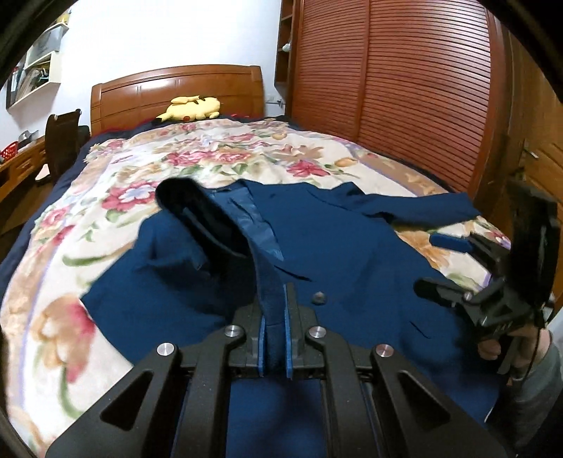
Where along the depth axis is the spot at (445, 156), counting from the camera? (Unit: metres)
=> 0.594 m.
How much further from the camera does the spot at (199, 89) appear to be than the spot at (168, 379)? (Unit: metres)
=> 1.210 m.
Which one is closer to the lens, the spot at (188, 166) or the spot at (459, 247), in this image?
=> The spot at (459, 247).
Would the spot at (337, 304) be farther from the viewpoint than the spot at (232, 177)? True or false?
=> False.
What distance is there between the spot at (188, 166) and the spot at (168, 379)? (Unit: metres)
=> 0.713 m.
